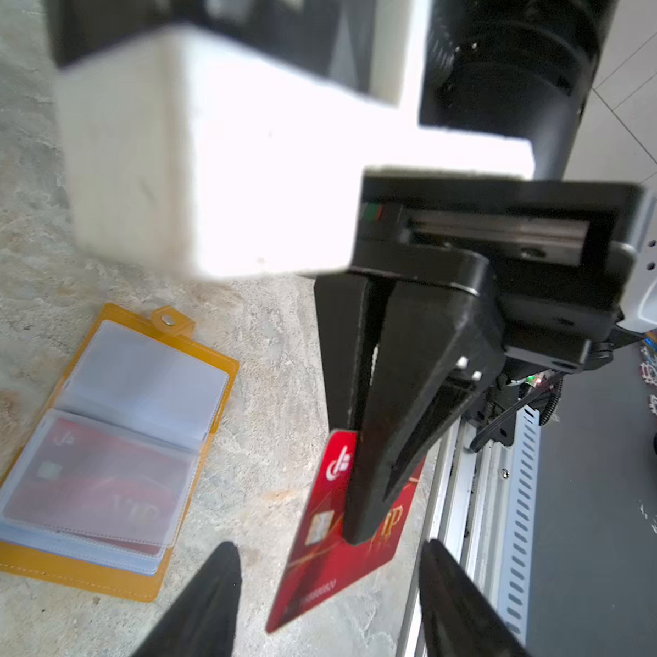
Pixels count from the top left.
Q1. From the gripper's fingertips, what is the position of the red VIP card, in cm? Axes: x forward, y right, z up.
A1. [1.6, -0.4, -1.6]

